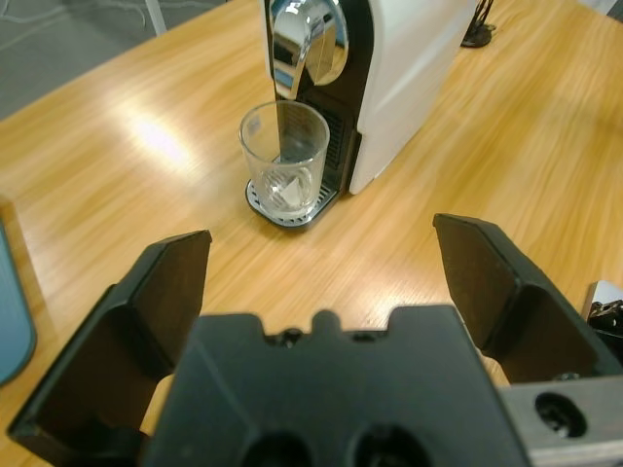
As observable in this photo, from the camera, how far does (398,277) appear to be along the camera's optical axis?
30.5 cm

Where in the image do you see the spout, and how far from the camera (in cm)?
[310, 44], 18.2 cm

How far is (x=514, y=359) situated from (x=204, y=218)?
304 mm

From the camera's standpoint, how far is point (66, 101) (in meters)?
0.380

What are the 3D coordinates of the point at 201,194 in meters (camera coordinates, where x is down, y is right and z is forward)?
(-0.067, -0.134, 0.331)

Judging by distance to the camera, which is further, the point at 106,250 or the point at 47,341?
the point at 106,250

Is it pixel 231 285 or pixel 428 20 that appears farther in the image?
pixel 231 285

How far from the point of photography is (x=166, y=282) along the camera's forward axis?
3.53 inches

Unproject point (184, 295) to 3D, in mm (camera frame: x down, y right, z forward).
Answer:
(15, -46, 99)

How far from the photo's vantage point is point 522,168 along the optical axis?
1.275ft

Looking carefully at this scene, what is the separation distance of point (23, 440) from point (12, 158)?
0.448m

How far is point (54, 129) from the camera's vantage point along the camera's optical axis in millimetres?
357

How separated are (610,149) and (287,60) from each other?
0.515 meters

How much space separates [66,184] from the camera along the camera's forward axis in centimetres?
32.3

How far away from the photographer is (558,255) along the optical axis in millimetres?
333

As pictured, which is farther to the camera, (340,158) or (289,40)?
(340,158)

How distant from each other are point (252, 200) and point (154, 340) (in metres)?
0.235

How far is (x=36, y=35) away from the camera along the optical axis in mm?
1561
